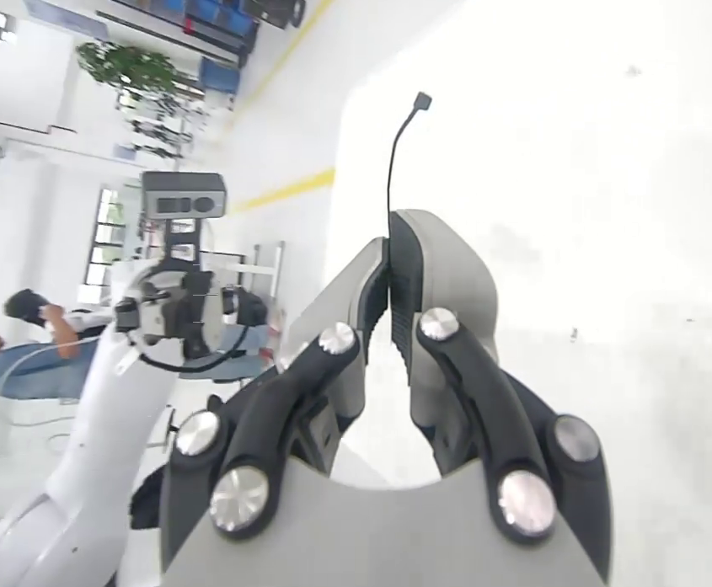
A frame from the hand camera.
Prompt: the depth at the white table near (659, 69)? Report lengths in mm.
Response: 229 mm

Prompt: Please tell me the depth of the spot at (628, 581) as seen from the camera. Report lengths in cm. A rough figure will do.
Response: 25 cm

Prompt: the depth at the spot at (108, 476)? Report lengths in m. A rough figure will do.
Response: 0.50 m

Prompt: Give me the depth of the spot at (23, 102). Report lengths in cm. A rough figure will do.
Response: 558 cm

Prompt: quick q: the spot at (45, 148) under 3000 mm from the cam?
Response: No

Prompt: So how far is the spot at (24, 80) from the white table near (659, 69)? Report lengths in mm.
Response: 7840 mm

